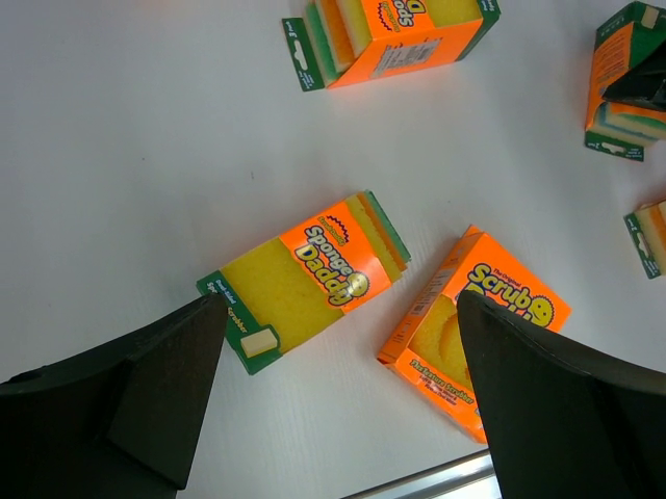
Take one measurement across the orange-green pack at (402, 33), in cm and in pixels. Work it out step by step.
Physical span ≈ 17.2 cm
Edge pixels: (289, 47), (493, 23)
Span in the image = √((493 - 289)² + (47 - 23)²) = 205 px
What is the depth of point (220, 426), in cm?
31.3
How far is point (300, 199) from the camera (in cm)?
34.3
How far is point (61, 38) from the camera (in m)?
0.32
